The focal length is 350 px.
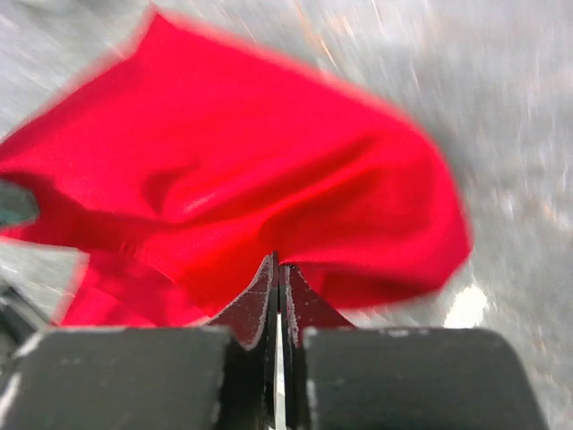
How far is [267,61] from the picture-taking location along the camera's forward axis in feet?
0.780

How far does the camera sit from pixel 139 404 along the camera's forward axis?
0.100 feet

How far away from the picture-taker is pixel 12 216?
142mm

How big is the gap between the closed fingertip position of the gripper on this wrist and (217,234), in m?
0.068

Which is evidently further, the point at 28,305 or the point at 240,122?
the point at 28,305

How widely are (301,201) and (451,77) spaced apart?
0.362ft

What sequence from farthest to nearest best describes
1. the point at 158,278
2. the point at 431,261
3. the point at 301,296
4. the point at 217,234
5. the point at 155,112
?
the point at 158,278 > the point at 155,112 > the point at 217,234 > the point at 431,261 > the point at 301,296

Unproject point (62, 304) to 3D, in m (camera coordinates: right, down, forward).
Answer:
(-0.195, 0.077, 0.304)

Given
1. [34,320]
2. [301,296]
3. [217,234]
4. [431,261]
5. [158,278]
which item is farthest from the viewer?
[34,320]

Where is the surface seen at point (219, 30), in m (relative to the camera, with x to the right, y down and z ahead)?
(-0.048, -0.137, 0.257)

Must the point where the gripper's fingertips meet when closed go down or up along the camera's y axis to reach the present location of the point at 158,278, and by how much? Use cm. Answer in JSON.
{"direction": "down", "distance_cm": 2.5}

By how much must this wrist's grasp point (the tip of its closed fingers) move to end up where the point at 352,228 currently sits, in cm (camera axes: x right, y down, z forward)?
(3.9, -1.4, 4.4)

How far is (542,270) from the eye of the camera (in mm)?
176

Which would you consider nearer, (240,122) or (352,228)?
(352,228)

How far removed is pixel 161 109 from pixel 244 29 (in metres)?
0.086

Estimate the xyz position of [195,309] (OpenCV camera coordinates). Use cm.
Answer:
(-6.3, 6.6, 24.6)

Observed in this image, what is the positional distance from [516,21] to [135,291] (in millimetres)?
295

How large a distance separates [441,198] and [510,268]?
50 millimetres

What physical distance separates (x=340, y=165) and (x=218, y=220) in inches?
3.06

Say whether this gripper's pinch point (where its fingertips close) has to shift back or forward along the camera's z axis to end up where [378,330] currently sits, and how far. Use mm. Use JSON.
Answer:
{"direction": "back", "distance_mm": 114}

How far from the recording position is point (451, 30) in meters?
0.198

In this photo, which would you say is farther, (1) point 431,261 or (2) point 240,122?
(2) point 240,122

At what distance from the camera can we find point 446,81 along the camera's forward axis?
198mm

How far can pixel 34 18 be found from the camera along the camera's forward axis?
340 mm

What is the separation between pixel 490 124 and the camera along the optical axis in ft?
0.618

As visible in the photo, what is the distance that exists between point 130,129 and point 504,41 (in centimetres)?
22.6

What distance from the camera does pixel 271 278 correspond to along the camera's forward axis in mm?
118
